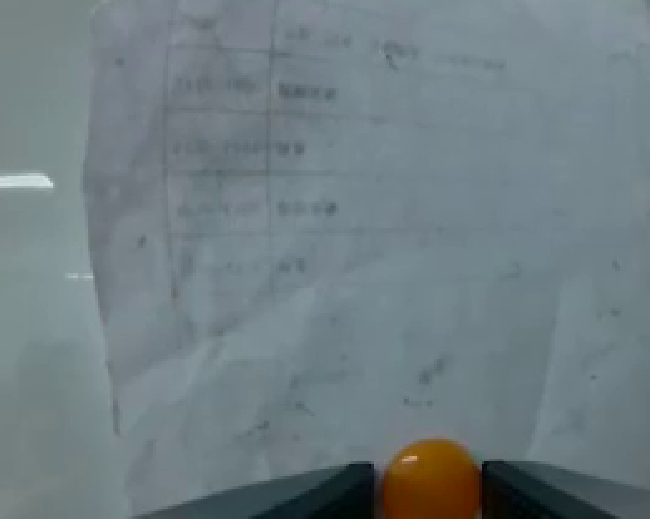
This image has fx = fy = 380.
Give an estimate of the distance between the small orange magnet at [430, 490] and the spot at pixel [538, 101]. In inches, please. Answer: Roughly 6 in.
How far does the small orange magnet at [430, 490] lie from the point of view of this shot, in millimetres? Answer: About 97 mm.
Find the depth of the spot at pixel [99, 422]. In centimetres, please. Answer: Close to 10 cm.
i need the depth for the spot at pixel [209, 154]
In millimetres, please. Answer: Estimated at 106 mm.
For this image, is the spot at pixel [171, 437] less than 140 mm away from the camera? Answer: yes
